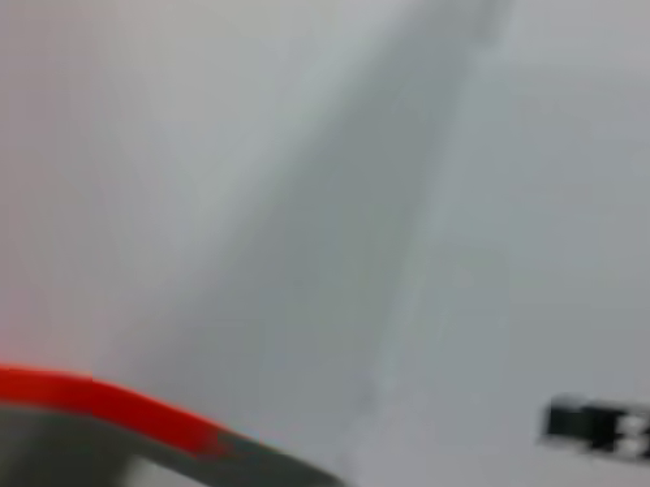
please estimate depth for the spot at pixel <121, 141>
Answer in mm. Digits only. 573
What's the range from the camera to the spot at pixel <153, 107> (mm)? Digits only. 592
how far between the spot at pixel <575, 262> and the spot at pixel <522, 266>
Answer in mm. Digits only. 62
Find the distance between the spot at pixel <437, 249> and the camera. Answer in mm. Digits only. 1043
If you measured straight from the spot at pixel <128, 184> to the spot at pixel <121, 141> with a ruler, what would you get (mm)? Digits only. 32
